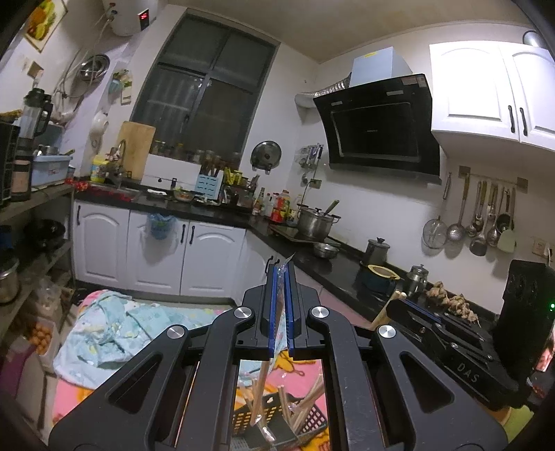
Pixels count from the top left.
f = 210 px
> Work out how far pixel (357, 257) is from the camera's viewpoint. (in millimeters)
1280
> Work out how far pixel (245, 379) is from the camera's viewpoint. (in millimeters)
402
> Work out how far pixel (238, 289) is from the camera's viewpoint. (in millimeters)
1514
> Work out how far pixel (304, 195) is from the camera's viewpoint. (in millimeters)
1926
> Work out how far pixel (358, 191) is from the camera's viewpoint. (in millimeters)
1431
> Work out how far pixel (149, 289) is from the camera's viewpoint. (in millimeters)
1276
